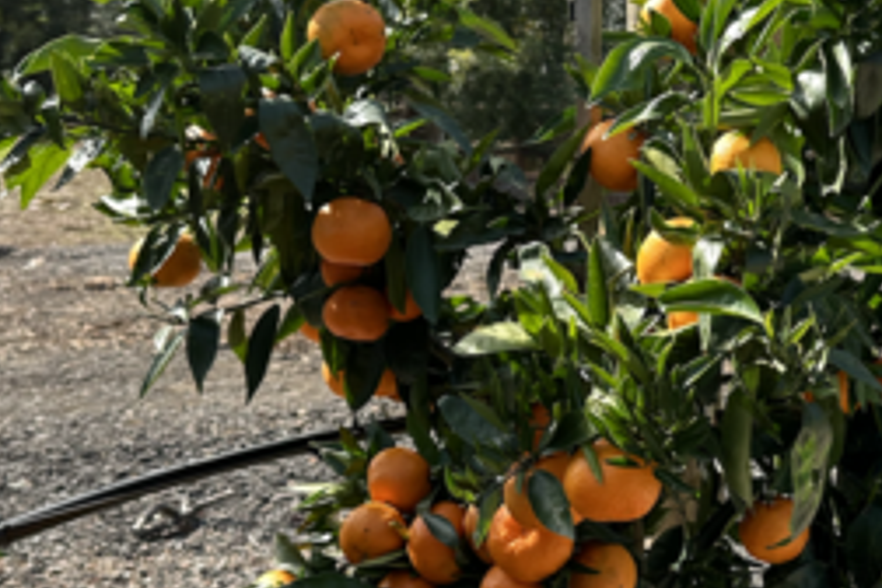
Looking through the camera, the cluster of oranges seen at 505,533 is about 138 cm away.
